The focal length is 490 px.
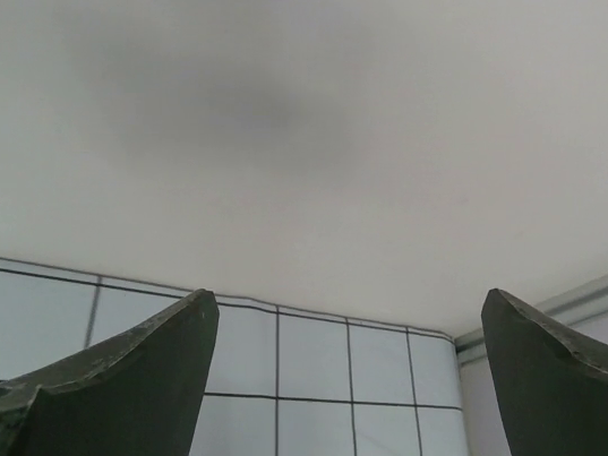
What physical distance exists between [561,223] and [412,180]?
14.3 cm

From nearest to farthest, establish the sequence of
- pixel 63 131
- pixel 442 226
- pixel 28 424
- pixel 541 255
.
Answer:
pixel 28 424 → pixel 63 131 → pixel 442 226 → pixel 541 255

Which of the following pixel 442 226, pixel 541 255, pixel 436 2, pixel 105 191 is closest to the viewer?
pixel 436 2

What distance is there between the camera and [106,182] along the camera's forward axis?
32.5cm

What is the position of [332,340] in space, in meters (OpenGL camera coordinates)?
(0.031, -0.117, -0.509)

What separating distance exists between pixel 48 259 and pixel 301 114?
0.26 metres

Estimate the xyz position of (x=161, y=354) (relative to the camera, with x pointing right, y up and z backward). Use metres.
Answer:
(-0.030, -0.027, -0.105)

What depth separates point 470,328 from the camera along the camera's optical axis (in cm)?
58.3

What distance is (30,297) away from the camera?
0.40m

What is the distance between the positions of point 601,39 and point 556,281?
301 mm

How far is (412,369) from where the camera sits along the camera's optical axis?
0.54 m

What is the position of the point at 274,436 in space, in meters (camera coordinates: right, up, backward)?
(-0.025, -0.186, -0.433)

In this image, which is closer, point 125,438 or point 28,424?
point 28,424

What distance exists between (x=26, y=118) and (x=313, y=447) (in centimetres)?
34.7

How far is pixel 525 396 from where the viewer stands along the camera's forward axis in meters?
0.11

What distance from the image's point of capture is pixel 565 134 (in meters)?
0.28

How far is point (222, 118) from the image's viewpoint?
0.27 meters

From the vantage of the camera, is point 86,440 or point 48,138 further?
point 48,138

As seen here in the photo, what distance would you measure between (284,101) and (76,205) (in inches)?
6.83

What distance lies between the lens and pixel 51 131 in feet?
0.93

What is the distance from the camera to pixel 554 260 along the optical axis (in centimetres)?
42.5

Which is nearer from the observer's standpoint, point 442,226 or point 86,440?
point 86,440

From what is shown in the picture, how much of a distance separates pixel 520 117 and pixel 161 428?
248 mm
